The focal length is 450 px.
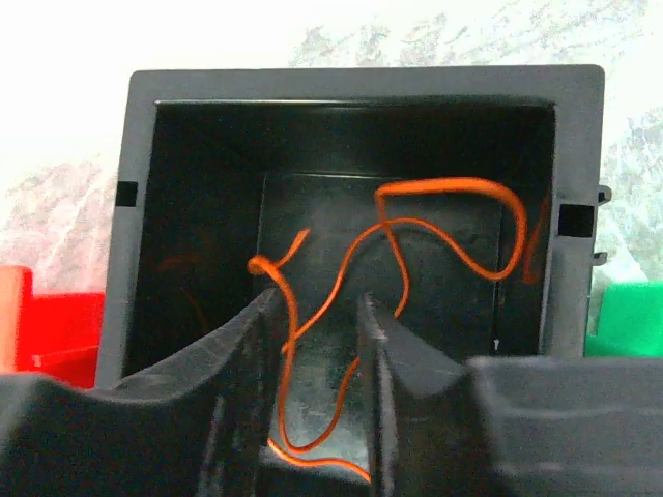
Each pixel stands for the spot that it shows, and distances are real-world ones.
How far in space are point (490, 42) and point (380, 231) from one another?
88 mm

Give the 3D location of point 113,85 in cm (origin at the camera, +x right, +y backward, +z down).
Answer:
(-10.7, -22.0, -8.0)

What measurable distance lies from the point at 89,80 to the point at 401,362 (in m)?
0.220

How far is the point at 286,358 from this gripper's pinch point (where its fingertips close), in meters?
0.048

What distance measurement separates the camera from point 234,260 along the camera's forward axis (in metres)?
0.172

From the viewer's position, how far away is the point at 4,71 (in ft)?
0.774

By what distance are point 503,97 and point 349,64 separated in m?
0.106

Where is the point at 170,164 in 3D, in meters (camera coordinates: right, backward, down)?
(-0.046, -0.129, -0.024)

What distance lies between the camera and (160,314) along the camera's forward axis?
130 mm

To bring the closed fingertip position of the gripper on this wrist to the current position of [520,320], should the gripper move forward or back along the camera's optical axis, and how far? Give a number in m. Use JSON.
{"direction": "back", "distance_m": 0.028}

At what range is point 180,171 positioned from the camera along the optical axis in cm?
13.3

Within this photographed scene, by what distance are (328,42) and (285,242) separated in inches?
3.52

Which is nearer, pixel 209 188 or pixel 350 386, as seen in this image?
pixel 209 188

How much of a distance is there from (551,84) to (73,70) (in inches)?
8.93

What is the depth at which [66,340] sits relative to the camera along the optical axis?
5.73 inches

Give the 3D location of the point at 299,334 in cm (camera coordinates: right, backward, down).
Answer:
(-1.3, -18.5, 3.5)

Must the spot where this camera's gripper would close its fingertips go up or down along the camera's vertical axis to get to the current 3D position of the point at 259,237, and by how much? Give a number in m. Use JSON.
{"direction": "up", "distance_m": 0.023}

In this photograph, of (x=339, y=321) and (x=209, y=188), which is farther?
(x=339, y=321)

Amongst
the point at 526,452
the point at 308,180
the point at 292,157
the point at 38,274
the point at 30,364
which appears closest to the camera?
the point at 526,452

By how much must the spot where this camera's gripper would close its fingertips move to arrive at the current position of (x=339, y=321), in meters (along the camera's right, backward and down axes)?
(0.007, -0.033, 0.012)

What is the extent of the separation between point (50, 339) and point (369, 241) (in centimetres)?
11.5

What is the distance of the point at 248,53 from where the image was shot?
0.204 m

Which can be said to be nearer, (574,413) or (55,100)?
(574,413)

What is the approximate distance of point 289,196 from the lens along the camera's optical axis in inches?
7.43

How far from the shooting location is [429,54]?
184mm

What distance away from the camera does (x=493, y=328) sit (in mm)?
165

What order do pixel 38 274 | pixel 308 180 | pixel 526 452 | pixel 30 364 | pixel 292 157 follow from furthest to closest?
1. pixel 38 274
2. pixel 308 180
3. pixel 292 157
4. pixel 30 364
5. pixel 526 452
